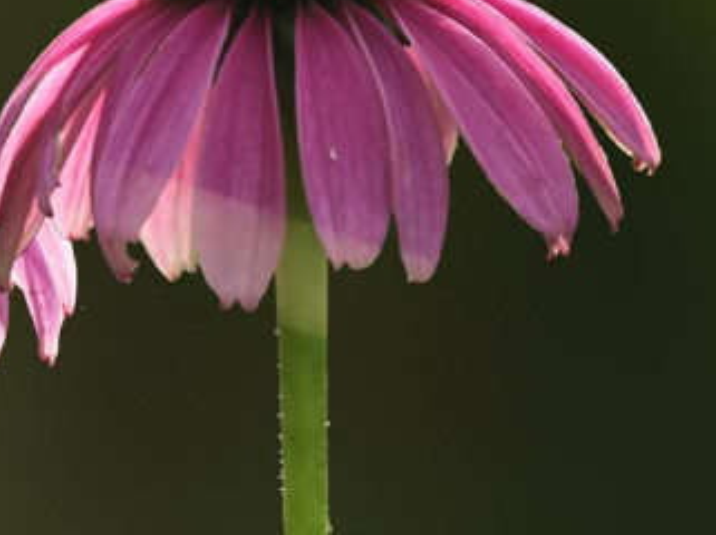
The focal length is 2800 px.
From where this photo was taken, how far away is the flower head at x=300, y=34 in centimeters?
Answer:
27.8 cm
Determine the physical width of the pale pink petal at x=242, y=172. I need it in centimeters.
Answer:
0.8 cm
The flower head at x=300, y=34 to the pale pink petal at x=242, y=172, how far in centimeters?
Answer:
1.8 cm
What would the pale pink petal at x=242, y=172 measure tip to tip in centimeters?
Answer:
2.8 cm
